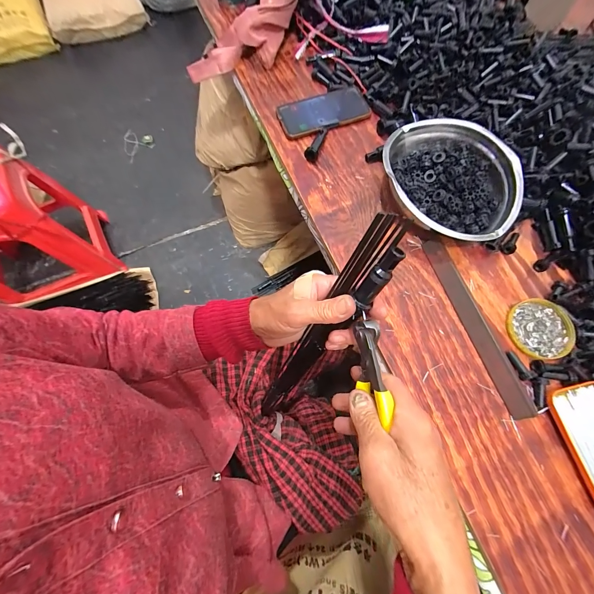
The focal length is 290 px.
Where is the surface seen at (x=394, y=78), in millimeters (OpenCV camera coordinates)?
(183, -412, 548)

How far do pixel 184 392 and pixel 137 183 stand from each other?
135.3 cm

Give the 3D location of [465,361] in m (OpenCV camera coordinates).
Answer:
(0.233, 0.090, 0.401)

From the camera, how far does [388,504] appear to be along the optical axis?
18.4cm

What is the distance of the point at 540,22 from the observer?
2.139 ft

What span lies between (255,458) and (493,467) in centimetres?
32.4

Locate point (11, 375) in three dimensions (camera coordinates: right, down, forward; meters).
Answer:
(-0.180, 0.049, 0.183)

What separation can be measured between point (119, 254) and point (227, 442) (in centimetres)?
120.9

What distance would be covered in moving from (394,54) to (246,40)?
0.926ft

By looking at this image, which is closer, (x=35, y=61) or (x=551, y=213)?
(x=551, y=213)

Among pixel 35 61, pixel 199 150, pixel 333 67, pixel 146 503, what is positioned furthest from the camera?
pixel 35 61

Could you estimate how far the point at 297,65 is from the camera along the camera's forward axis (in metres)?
0.594

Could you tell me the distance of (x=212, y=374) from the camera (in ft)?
1.664

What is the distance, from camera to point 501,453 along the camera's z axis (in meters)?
0.365

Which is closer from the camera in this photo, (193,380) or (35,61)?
(193,380)

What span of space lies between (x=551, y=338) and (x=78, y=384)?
21.83 inches

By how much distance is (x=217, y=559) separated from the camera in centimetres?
24.8

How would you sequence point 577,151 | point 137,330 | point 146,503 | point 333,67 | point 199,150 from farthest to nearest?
point 199,150 → point 333,67 → point 577,151 → point 137,330 → point 146,503

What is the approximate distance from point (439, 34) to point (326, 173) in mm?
331

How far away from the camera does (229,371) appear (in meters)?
0.522

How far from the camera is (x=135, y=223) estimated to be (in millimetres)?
1414

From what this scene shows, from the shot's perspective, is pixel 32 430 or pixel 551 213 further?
pixel 551 213

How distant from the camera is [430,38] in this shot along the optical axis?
1.712ft
